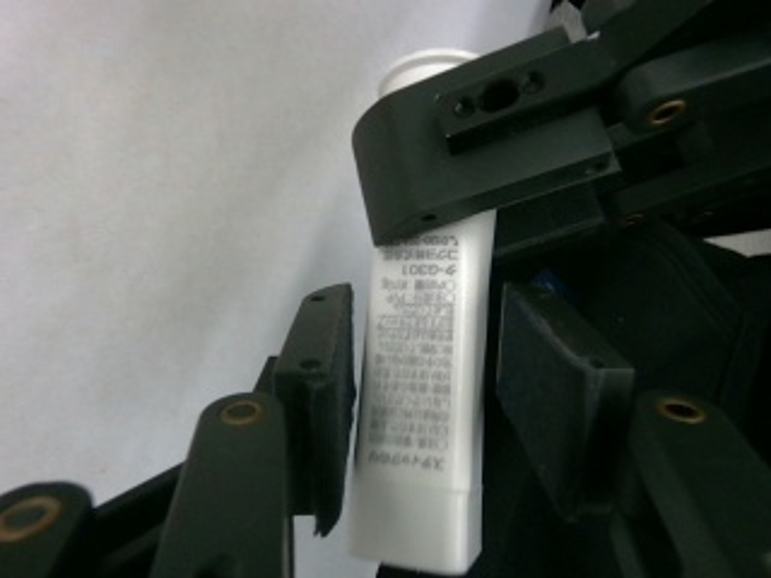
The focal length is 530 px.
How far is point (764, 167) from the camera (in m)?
0.083
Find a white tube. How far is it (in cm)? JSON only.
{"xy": [418, 398], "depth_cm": 8.9}
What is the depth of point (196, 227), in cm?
15.0
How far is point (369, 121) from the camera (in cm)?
7.9
